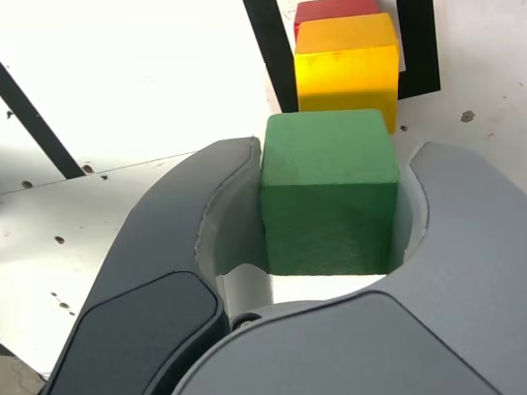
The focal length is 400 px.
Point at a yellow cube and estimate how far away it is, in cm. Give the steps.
Location: (346, 55)
Endpoints: (296, 73), (398, 73)
Size in pixels = 398 − 296 = 102 px
Physical size ≈ 3.9 cm
Depth = focal length × physical size ÷ size in pixels = 400 × 3.9 ÷ 102 = 15.3 cm
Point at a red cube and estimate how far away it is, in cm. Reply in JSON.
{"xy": [351, 5], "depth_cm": 20.3}
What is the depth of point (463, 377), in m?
0.051
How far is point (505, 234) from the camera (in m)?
0.070
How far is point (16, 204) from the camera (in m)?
0.355
